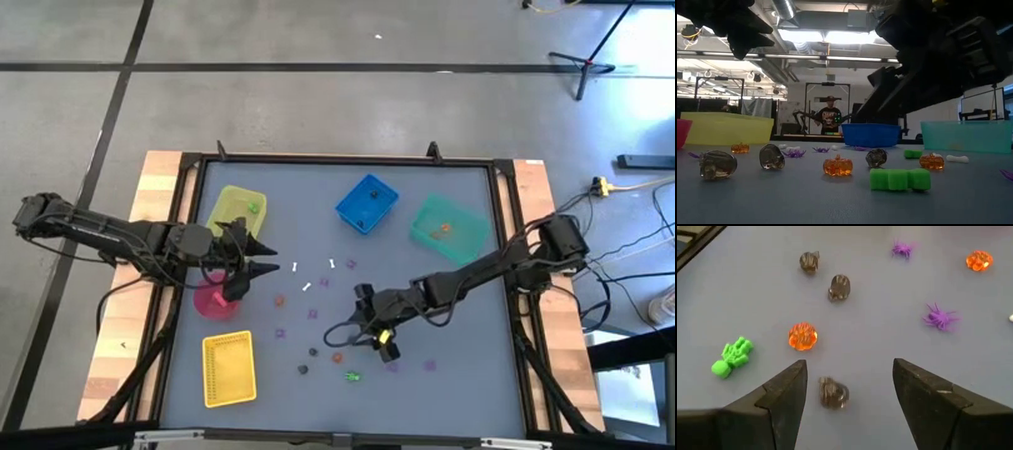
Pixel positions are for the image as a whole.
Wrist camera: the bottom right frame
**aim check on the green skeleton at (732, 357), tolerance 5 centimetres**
no

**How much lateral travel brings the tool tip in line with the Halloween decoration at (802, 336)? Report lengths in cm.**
left 3.3

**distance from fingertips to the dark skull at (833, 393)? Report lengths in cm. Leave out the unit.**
3.6

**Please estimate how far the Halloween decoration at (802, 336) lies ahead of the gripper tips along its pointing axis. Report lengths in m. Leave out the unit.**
0.059

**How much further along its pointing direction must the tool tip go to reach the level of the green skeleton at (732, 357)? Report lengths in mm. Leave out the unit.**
42

